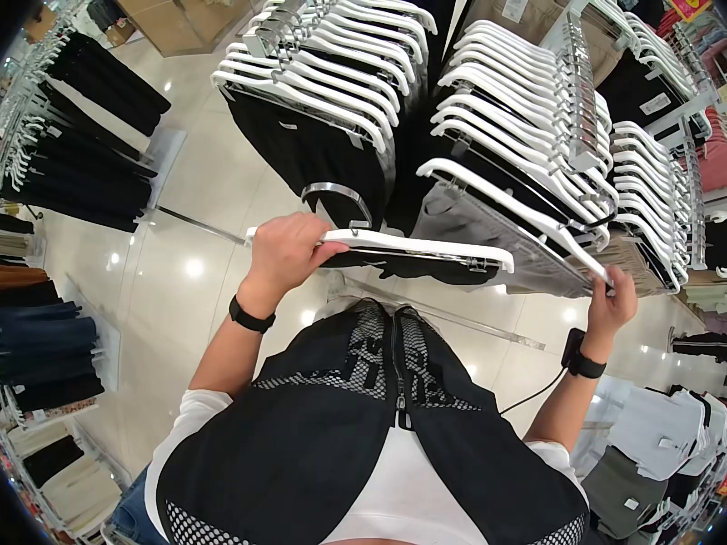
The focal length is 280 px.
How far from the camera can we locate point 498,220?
34.5cm

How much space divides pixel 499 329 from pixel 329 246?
150.2cm

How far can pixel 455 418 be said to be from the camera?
25.0 centimetres

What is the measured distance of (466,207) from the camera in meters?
0.369

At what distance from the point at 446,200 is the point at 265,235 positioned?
25.2 centimetres

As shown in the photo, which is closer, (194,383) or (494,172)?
(194,383)

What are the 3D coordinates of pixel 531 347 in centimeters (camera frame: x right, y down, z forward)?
(106.1, 48.6, 149.9)

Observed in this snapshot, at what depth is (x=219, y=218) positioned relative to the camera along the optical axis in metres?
1.493

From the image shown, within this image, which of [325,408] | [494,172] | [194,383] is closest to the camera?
[325,408]

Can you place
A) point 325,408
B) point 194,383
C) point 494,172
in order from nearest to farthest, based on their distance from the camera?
point 325,408 < point 194,383 < point 494,172

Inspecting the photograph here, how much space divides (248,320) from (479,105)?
1.482 feet

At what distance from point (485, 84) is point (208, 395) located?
594 mm

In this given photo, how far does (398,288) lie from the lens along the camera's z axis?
5.037ft

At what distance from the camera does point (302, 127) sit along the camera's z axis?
0.425 meters

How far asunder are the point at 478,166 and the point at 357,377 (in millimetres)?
360

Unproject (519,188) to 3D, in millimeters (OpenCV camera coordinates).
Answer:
(246, -133, 379)

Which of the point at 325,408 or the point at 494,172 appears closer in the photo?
the point at 325,408

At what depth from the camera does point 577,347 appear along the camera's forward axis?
13.18 inches

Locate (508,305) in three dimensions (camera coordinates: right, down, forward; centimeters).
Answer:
(84.5, 19.9, 147.6)

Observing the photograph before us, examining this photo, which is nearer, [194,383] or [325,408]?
[325,408]

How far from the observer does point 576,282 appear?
1.118 ft

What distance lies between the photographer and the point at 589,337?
1.006 ft

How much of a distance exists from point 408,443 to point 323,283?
123.5 centimetres
